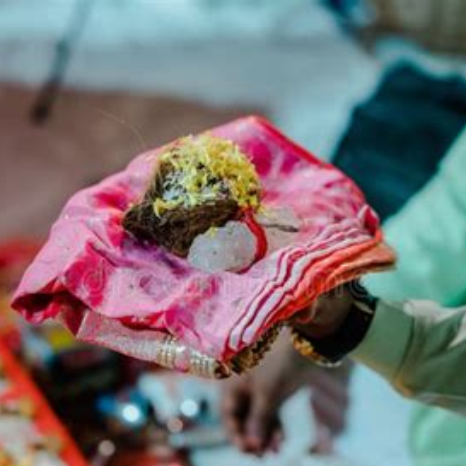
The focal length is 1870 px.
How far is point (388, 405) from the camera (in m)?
1.921
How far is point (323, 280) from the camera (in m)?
1.463
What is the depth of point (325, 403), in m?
1.915
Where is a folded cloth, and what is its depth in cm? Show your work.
Location: (193, 296)
Edges: (16, 306), (378, 221)
Size in the image = sqrt((378 - 16)^2 + (306 - 221)^2) = 372 px
Physical size ≈ 29.0 cm
Distance = focal length * physical size / size in the image = 1870 * 29.0 / 372 = 145.8 cm
